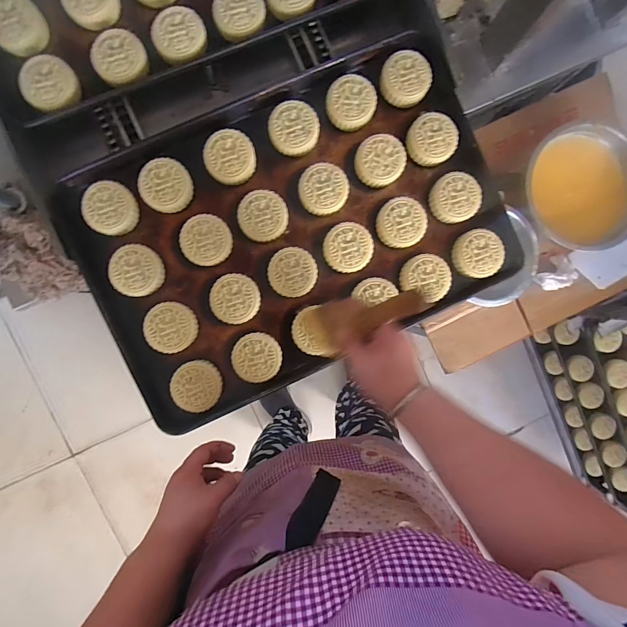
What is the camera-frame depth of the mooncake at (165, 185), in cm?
51.2
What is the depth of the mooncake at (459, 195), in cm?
54.0
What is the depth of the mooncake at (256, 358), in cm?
52.8
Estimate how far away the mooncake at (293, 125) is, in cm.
52.2
